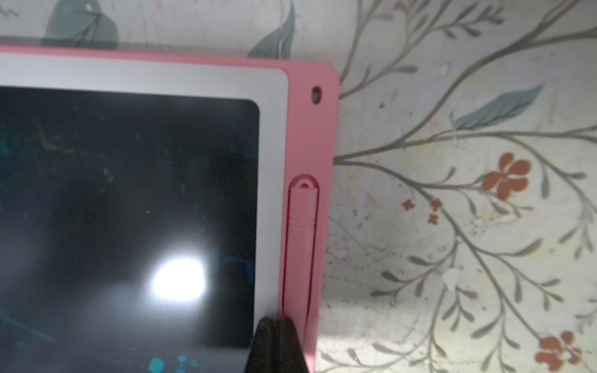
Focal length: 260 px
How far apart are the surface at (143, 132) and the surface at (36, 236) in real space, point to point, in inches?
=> 2.0 in
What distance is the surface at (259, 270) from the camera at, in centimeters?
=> 8.9 cm
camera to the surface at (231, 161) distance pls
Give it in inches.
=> 3.2 in
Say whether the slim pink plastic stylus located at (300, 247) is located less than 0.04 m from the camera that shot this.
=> no
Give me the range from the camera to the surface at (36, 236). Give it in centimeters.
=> 8.0 cm
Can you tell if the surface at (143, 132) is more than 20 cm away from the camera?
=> no
